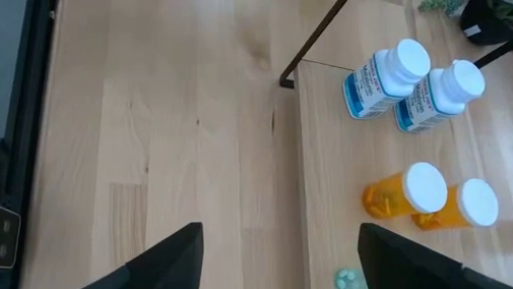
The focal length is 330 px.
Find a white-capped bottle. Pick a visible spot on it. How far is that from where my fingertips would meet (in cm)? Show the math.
Where the fingertips would meet: at (279, 237), depth ≈ 10.9 cm
White-capped bottle: at (381, 82), depth ≈ 31.7 cm
Forward = object depth - fingertip depth = 31.7 - 10.9 = 20.8 cm
Right of the fingertips ≈ 11.9 cm
Down from the fingertips ≈ -11.4 cm
Distance = sqrt(forward^2 + right^2 + down^2) = sqrt(20.8^2 + 11.9^2 + (-11.4)^2) = 26.5 cm
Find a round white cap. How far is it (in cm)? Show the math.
Pixel: (477, 197)
Opposite edges: (477, 179), (477, 226)
Size in the image = 226 - 179 = 47 px
Physical size ≈ 4.5 cm
Distance = focal length * physical size / size in the image = 330 * 4.5 / 47 = 31.6 cm
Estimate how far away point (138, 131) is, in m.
0.33
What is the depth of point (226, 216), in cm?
33.8
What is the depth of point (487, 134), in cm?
50.4
